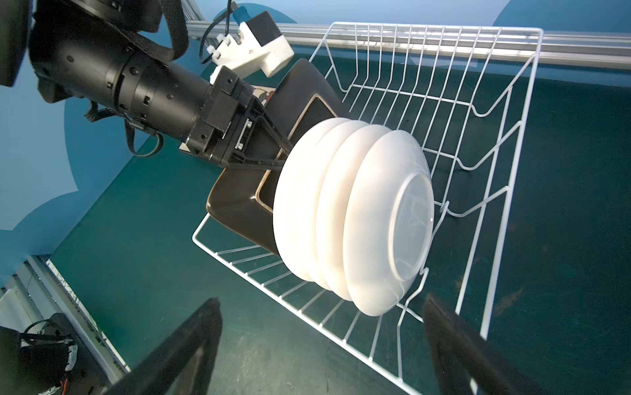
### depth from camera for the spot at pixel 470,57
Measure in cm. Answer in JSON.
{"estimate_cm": 37.4}

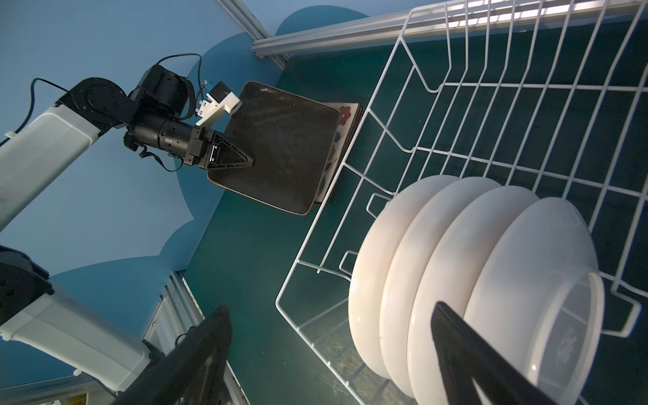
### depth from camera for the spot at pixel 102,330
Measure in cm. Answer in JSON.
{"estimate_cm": 35.0}

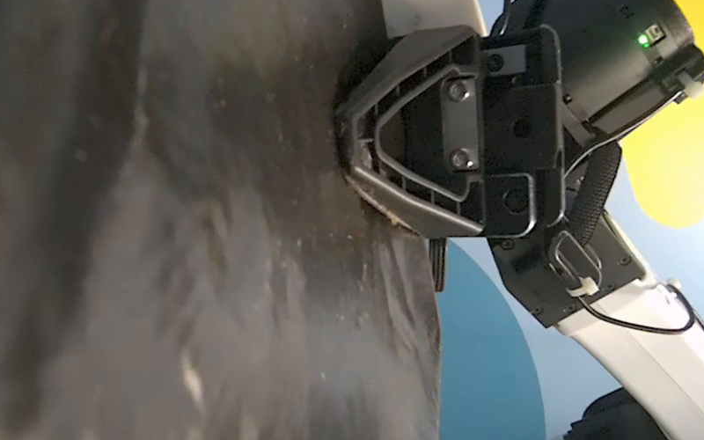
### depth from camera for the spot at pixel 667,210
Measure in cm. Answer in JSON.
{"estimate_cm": 79.7}

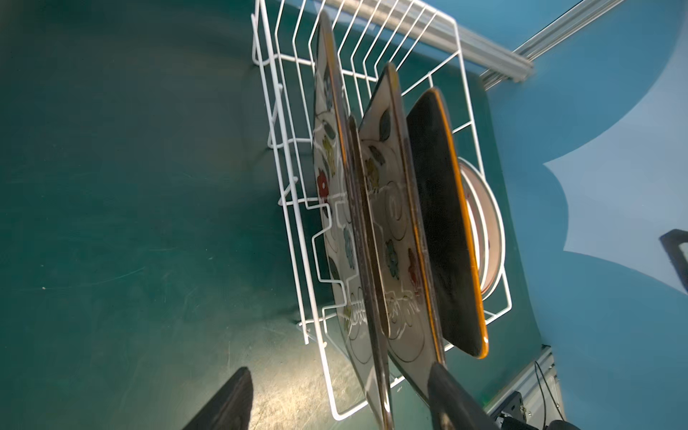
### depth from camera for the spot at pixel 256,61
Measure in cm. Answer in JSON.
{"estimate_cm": 31.6}

